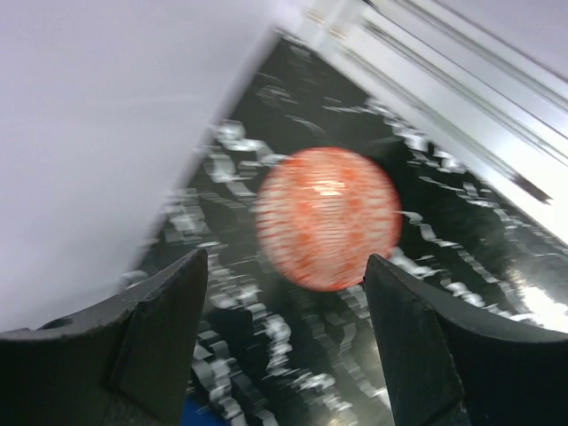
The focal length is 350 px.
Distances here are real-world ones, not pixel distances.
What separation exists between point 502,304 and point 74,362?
30.9 centimetres

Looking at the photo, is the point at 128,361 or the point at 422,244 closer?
the point at 128,361

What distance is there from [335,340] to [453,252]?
0.143 metres

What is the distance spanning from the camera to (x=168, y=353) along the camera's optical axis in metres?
0.104

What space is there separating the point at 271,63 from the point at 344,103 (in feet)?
0.299

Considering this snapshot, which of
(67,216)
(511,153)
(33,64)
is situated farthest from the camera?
(67,216)

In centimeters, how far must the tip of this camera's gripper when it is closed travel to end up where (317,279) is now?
15.1

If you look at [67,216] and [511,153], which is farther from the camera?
[67,216]

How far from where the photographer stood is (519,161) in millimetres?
275

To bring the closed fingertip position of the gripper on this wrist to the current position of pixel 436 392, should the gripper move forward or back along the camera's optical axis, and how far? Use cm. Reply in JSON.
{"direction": "back", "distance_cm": 7.2}

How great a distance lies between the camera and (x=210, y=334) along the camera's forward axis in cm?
42.2

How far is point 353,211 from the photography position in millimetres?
296

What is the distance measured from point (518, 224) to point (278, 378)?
0.283m

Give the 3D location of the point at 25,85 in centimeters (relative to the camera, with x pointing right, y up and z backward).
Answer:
(-17.2, 8.6, -22.6)

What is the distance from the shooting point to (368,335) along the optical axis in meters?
0.333

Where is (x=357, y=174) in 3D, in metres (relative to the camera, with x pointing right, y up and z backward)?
(0.056, 0.034, -0.280)

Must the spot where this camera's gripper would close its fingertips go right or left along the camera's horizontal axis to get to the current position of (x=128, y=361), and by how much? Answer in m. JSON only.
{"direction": "left", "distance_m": 0.035}

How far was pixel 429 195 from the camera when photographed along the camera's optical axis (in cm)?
29.7

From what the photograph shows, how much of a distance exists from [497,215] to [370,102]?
5.62 inches

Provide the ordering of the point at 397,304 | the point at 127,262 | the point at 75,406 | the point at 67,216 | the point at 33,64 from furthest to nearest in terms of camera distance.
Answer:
1. the point at 127,262
2. the point at 67,216
3. the point at 33,64
4. the point at 397,304
5. the point at 75,406

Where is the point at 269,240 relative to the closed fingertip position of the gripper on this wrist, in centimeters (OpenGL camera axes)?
(-1.4, -0.1, -16.2)

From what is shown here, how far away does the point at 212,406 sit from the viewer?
43.2 centimetres

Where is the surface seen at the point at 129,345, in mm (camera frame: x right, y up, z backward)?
(-37, -30, -80)

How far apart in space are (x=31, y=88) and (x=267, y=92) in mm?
202

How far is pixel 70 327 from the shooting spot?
73mm

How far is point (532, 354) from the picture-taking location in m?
0.046

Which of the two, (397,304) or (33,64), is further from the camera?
(33,64)
